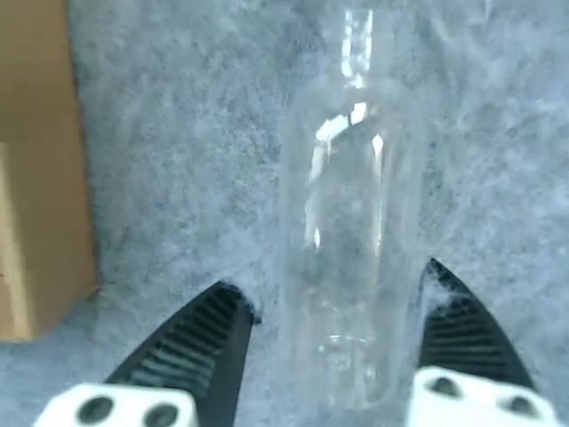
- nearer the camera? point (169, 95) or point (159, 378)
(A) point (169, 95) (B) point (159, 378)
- (B) point (159, 378)
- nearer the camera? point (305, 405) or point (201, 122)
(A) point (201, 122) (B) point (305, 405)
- (A) point (201, 122)
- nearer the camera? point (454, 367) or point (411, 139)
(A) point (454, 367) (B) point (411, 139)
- (A) point (454, 367)
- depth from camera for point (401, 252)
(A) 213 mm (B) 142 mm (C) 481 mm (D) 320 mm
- (B) 142 mm
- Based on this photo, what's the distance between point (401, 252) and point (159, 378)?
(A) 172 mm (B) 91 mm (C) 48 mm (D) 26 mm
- (B) 91 mm
